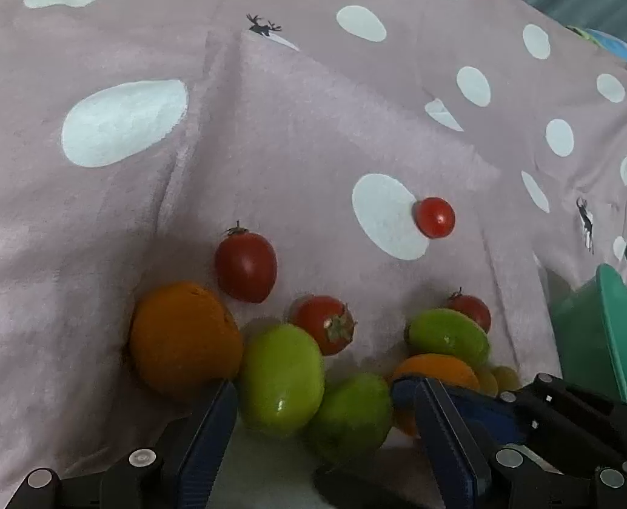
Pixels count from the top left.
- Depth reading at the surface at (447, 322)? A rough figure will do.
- 190 millimetres.
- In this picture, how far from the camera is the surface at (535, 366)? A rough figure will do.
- 225 millimetres.
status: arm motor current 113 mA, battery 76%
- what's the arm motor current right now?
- the arm motor current is 113 mA.
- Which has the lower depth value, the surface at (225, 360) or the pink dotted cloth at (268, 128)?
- The surface at (225, 360).
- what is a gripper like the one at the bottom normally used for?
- it's normally used for grabbing and moving objects.
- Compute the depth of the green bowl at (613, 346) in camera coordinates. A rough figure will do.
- 186 millimetres.
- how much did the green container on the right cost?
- can't tell from a photo
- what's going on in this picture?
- a gripper is reaching toward some small red, green and orange fruits or vegetables lying on a dull pinkish cloth with white spots.
